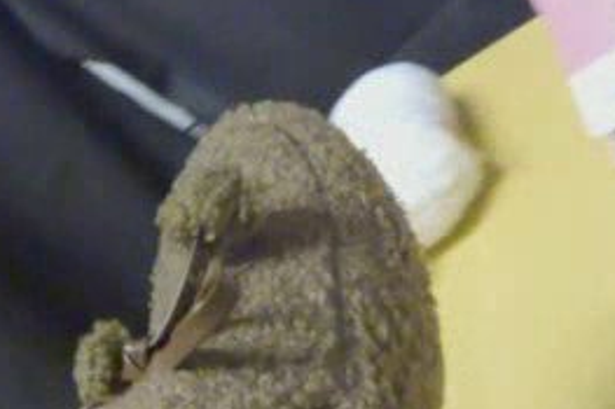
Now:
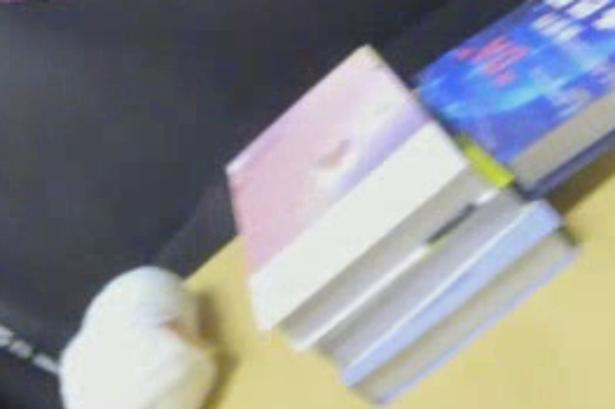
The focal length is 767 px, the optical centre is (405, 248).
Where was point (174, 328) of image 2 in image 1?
[445, 128]
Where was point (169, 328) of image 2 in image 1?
[441, 127]
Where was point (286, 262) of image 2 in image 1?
out of view
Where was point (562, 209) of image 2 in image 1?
out of view
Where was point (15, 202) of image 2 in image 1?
out of view
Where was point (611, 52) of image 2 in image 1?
out of view
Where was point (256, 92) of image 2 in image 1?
out of view
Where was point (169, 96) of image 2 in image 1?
out of view
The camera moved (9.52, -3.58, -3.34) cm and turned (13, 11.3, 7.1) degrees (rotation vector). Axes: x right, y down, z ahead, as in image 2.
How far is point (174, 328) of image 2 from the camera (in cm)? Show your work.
Match in image 1: (445, 128)
Lens distortion: too large to triangulate
Depth by eye ≈ 56.0 cm
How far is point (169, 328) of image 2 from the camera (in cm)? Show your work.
Match in image 1: (441, 127)
Lens distortion: too large to triangulate
Depth by eye ≈ 55.7 cm
